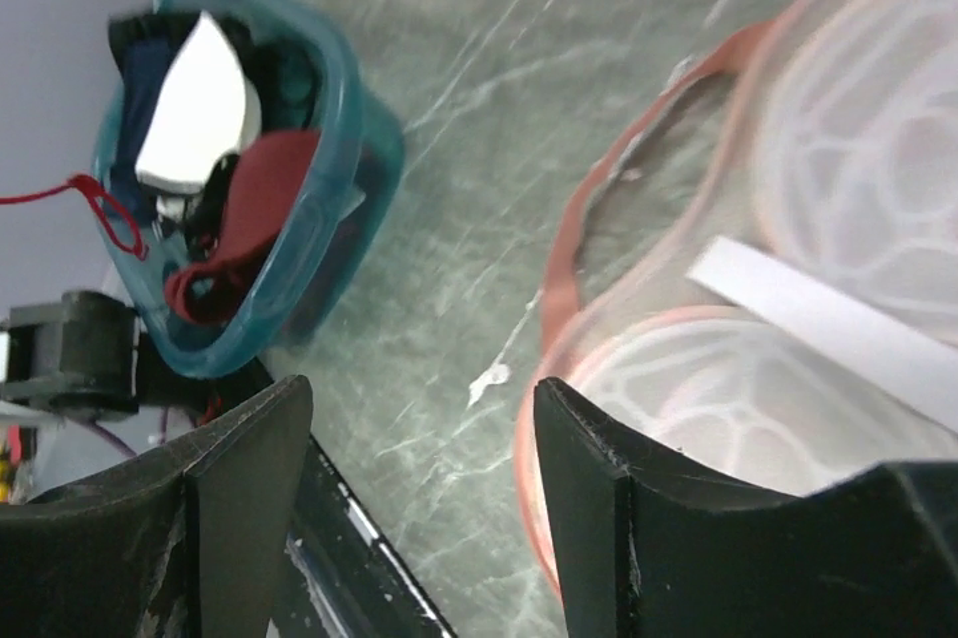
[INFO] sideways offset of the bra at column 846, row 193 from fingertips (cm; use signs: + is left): -17
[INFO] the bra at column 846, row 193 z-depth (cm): 23
